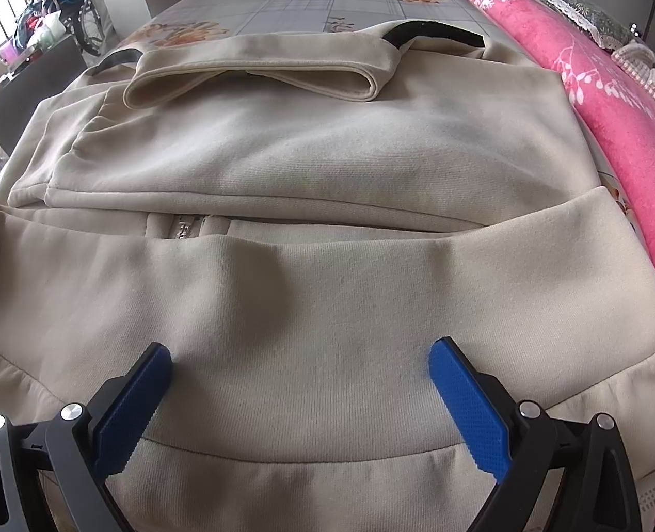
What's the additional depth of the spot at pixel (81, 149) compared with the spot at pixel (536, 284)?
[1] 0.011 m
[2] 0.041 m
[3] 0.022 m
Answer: [2] 0.041 m
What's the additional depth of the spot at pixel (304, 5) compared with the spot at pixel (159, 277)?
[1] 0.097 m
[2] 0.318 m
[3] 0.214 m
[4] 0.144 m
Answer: [3] 0.214 m
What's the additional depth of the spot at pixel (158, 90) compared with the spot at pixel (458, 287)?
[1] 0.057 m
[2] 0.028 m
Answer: [1] 0.057 m
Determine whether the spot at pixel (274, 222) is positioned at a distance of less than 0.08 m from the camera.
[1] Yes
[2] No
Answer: [2] No
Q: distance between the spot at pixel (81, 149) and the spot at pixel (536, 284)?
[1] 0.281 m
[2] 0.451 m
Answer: [1] 0.281 m
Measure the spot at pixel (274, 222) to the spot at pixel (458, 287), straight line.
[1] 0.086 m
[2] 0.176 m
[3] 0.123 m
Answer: [1] 0.086 m
